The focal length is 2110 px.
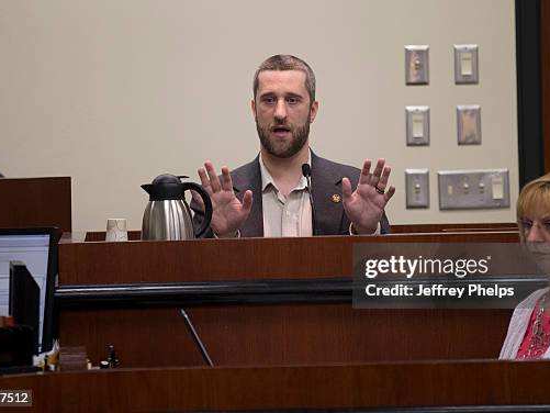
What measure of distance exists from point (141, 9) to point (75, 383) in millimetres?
4800

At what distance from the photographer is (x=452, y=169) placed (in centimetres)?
739

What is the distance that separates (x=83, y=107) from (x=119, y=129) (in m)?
0.15

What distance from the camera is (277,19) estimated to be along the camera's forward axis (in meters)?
7.48

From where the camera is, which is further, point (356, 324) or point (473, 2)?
point (473, 2)

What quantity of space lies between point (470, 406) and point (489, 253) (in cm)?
107

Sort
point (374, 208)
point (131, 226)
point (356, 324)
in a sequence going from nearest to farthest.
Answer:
1. point (356, 324)
2. point (374, 208)
3. point (131, 226)

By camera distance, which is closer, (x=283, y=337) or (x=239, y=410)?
(x=239, y=410)

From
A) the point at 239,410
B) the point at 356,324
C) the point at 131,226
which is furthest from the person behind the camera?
the point at 131,226

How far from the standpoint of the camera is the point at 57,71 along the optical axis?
7428 millimetres

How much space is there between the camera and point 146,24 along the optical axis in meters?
7.45

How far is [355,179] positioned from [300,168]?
7.1 inches

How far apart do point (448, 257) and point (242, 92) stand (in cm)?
372

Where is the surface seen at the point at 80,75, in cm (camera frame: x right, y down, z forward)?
(-68, -46, 743)

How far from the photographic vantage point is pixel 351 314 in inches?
151

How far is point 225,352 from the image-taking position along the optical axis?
152 inches

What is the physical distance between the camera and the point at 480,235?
13.5ft

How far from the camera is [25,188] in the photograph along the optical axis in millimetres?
5126

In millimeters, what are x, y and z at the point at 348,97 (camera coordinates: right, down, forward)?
(260, -386, 7459)

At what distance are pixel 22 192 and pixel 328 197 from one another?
954 millimetres

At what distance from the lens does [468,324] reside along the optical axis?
386 centimetres

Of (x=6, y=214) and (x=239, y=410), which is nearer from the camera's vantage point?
(x=239, y=410)

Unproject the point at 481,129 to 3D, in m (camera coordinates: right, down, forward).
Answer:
(0.73, -0.27, 7.42)
